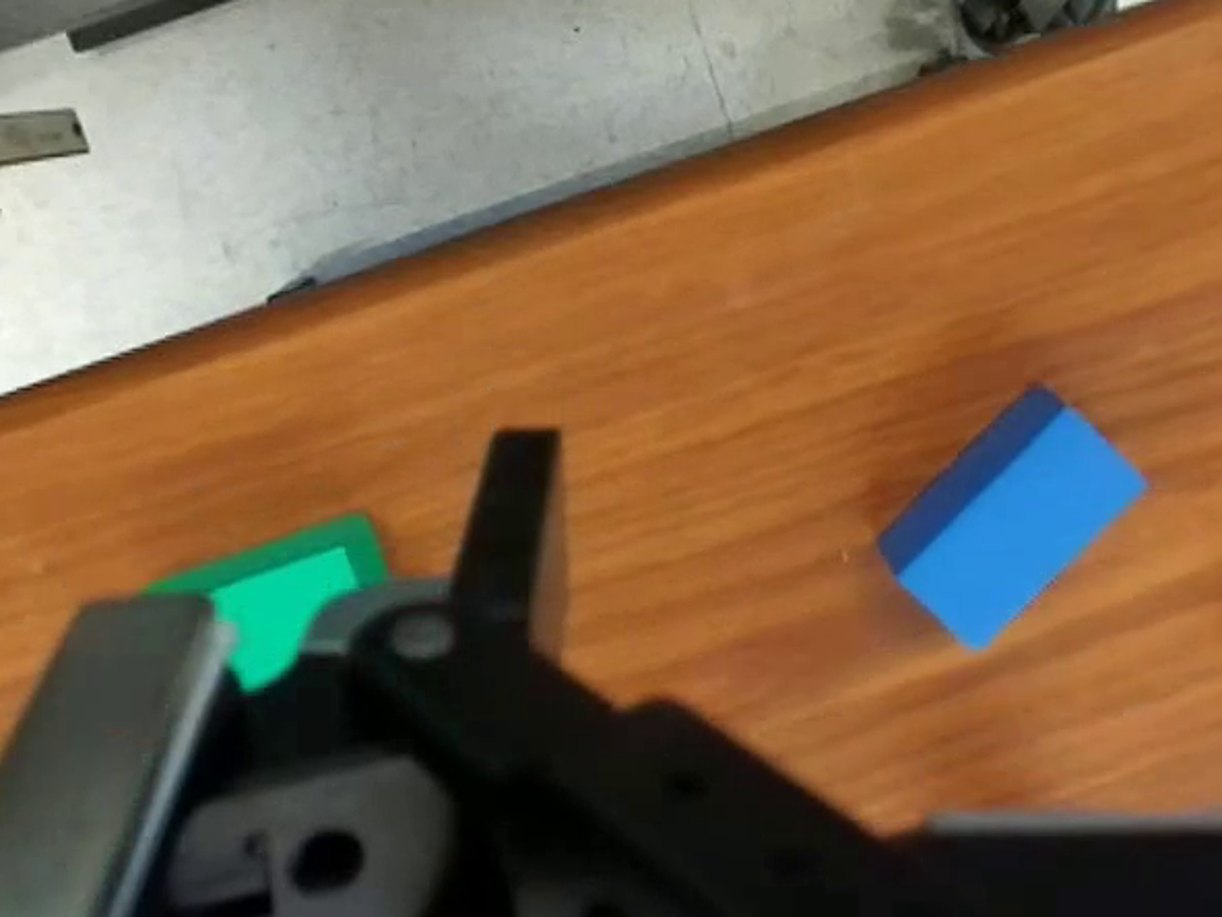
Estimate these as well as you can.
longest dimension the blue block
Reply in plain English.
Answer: The object referred to as the blue block is roughly 60 mm long.
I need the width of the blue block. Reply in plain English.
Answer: The span of the blue block from edge to edge is 38 mm.
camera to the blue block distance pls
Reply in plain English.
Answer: The blue block sits 364 mm from the camera.
